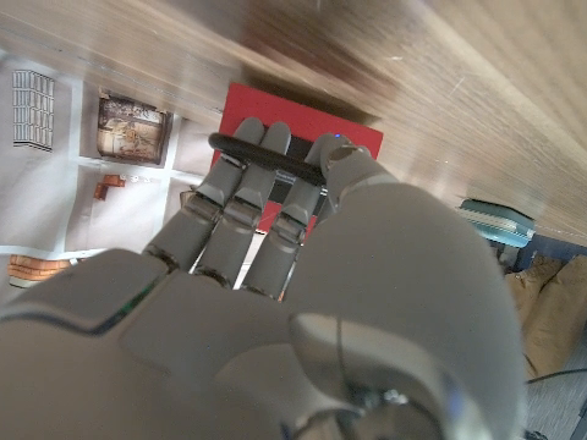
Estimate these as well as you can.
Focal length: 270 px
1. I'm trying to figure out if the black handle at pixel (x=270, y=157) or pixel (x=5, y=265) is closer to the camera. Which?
the black handle at pixel (x=270, y=157)
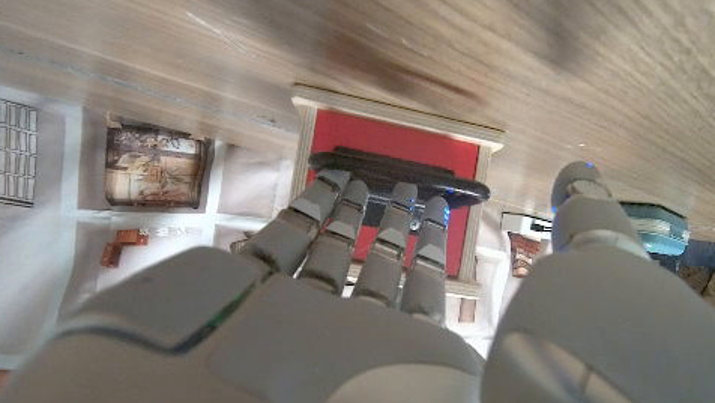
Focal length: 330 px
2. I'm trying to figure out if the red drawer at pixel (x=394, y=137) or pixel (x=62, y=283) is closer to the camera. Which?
the red drawer at pixel (x=394, y=137)
